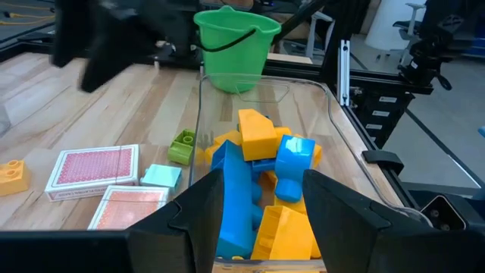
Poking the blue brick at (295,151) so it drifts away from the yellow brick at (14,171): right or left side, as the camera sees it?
left
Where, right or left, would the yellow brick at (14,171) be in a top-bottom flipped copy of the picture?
left
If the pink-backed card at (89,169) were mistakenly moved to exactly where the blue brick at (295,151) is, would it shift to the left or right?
right
